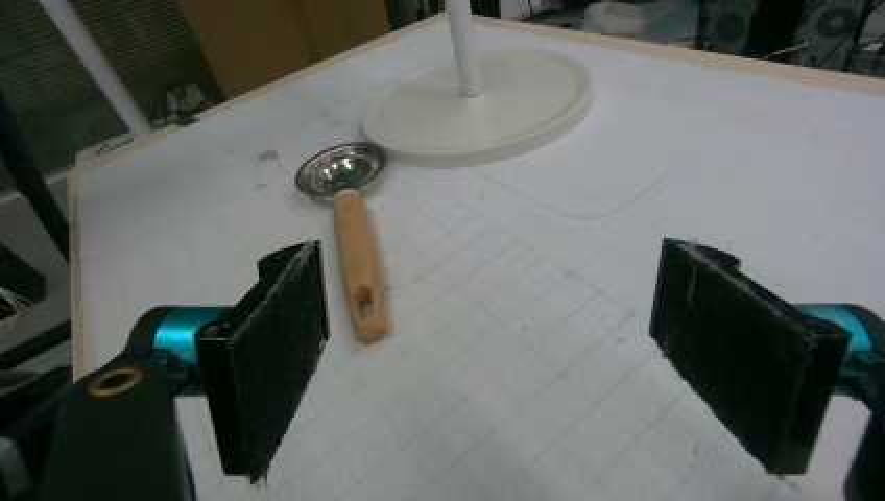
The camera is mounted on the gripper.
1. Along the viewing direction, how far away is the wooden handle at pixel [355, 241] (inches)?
10.6 inches from the camera.
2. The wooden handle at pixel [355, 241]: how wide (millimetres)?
About 20 millimetres.
